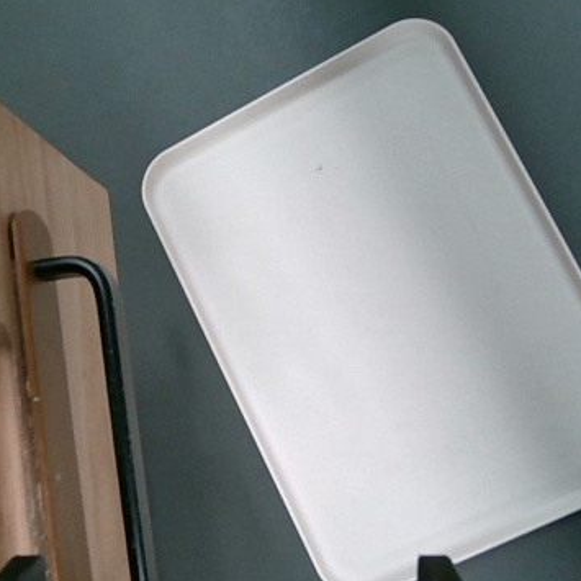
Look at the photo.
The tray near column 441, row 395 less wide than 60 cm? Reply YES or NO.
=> YES
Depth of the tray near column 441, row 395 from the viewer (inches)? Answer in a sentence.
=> The range from the camera to the tray near column 441, row 395 is 18.9 in.
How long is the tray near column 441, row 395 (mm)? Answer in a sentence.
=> The true length of the tray near column 441, row 395, not its pixel size, is 393 mm.
